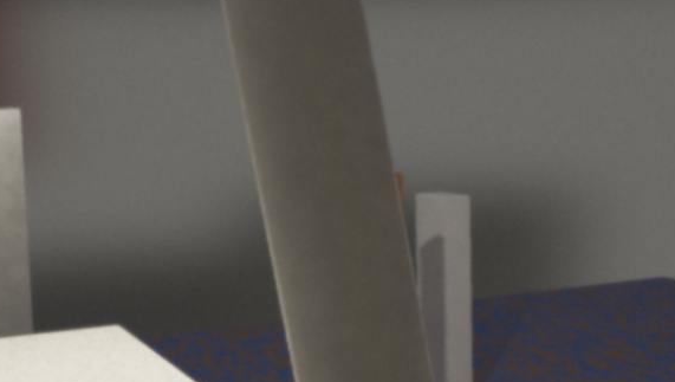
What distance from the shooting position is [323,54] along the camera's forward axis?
45.2 centimetres

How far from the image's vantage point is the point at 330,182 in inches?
17.82

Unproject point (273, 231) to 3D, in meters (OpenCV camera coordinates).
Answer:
(-0.028, 0.018, 0.468)

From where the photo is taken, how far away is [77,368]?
1387 millimetres

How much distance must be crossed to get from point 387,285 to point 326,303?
0.03 m

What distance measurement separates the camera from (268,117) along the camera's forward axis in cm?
45.8

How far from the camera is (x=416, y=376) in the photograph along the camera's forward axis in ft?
1.53

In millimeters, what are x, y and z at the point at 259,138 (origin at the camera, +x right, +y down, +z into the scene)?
(-34, -23, 465)

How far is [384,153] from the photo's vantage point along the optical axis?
46.9 centimetres

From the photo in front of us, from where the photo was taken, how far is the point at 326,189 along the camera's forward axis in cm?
45.3

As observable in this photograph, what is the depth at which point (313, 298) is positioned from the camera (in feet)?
1.50

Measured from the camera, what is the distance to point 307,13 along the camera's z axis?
451 millimetres

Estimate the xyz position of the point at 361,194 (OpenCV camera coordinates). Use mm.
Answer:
(10, 2, 456)
